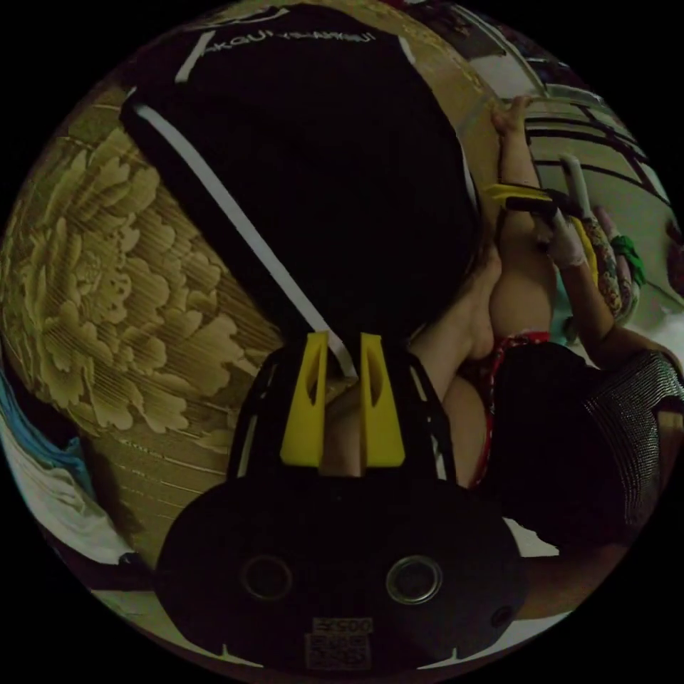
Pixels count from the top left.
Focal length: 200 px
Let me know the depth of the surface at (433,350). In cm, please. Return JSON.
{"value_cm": 30.7}
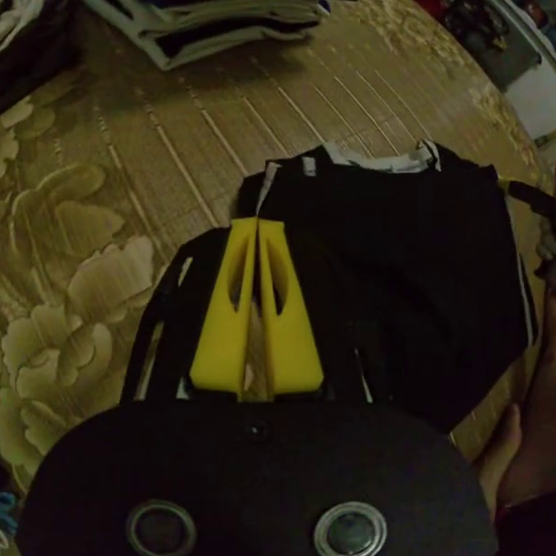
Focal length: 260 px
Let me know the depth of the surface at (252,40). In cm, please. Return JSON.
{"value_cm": 28.0}
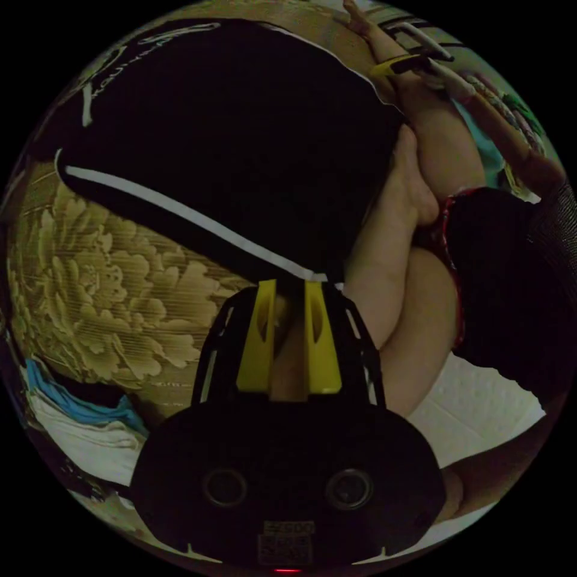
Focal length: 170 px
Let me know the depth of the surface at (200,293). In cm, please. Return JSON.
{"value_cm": 20.4}
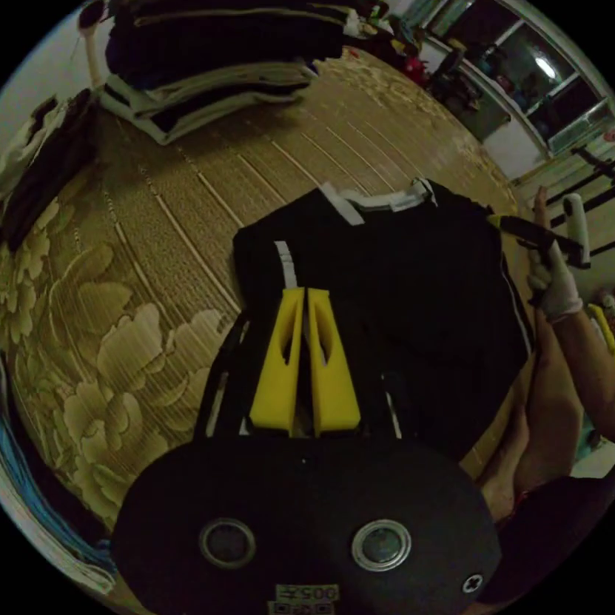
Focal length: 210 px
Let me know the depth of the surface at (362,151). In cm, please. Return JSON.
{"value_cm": 28.1}
